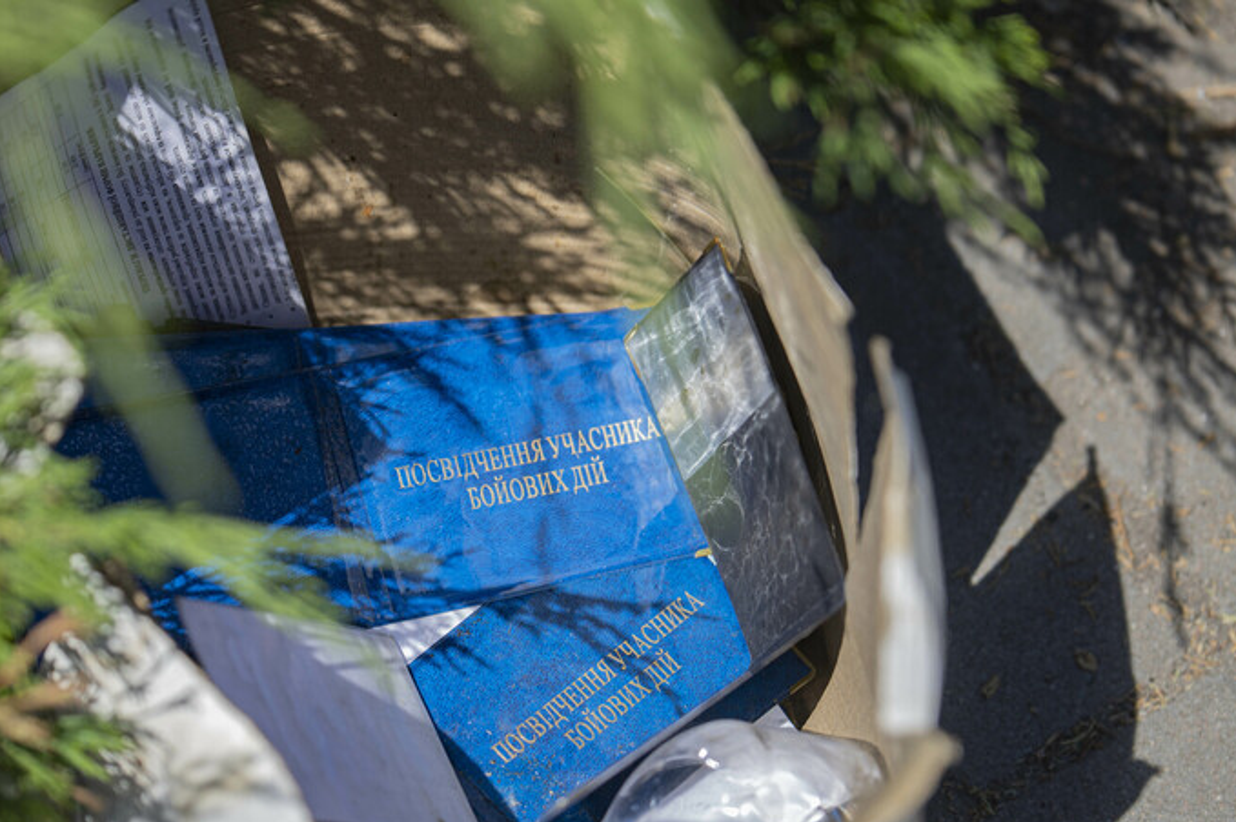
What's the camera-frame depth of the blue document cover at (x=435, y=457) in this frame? 37.0 centimetres
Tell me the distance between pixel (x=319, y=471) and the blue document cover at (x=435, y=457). 3.5 centimetres
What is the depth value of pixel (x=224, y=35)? 36.0 centimetres
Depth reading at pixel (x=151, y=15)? 35.7 centimetres
